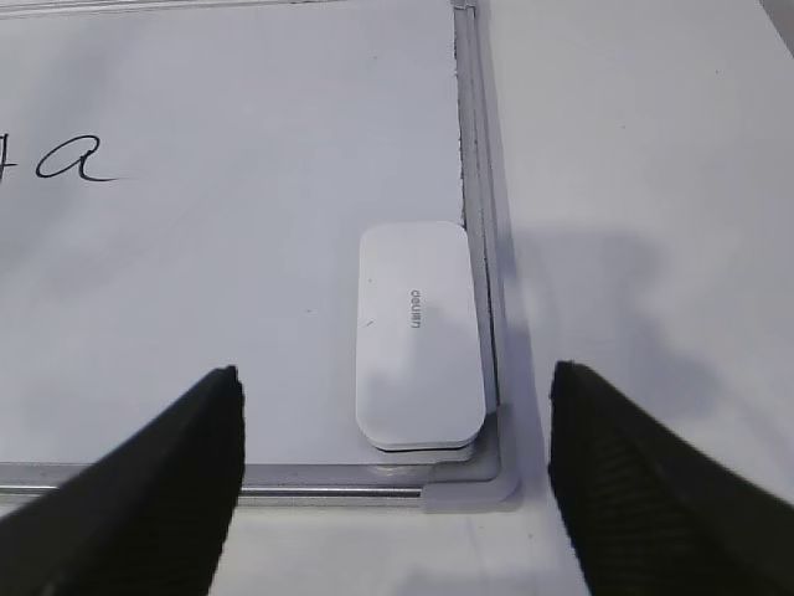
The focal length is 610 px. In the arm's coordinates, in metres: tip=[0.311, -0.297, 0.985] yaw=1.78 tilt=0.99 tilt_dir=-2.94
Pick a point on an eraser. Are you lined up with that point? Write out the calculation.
Eraser: at (416, 333)
Where the gripper would land if lowered vertically: (383, 553)
Offset right in the picture ~ 0.018 m
Offset up in the picture ~ 0.098 m
Picture right, in the arm's axes = (cos(yaw), sin(yaw)) = (cos(1.78), sin(1.78)) = (-0.208, 0.978)
Picture up, in the arm's axes = (-sin(yaw), cos(yaw)) = (-0.978, -0.208)
Move = offset right * picture right + offset up * picture up = 0.018 * (-0.208, 0.978) + 0.098 * (-0.978, -0.208) = (-0.100, -0.003) m
Goal = tip + move = (0.311, -0.297) + (-0.100, -0.003) = (0.211, -0.300) m
Length of the move = sqrt((-0.100)**2 + (-0.003)**2) = 0.100 m
Lined up (within 0.02 m)? 0.100 >= 0.02, so no
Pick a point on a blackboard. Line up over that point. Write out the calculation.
Blackboard: at (249, 248)
Where the gripper would land if lowered vertically: (383, 553)
Offset right in the picture ~ -0.082 m
Offset up in the picture ~ 0.178 m
Picture right, in the arm's axes = (cos(yaw), sin(yaw)) = (cos(1.78), sin(1.78)) = (-0.208, 0.978)
Picture up, in the arm's axes = (-sin(yaw), cos(yaw)) = (-0.978, -0.208)
Move = offset right * picture right + offset up * picture up = -0.082 * (-0.208, 0.978) + 0.178 * (-0.978, -0.208) = (-0.157, -0.117) m
Goal = tip + move = (0.311, -0.297) + (-0.157, -0.117) = (0.154, -0.414) m
Length of the move = sqrt((-0.157)**2 + (-0.117)**2) = 0.196 m
Lined up already (within 0.02 m)? 0.196 >= 0.02, so no
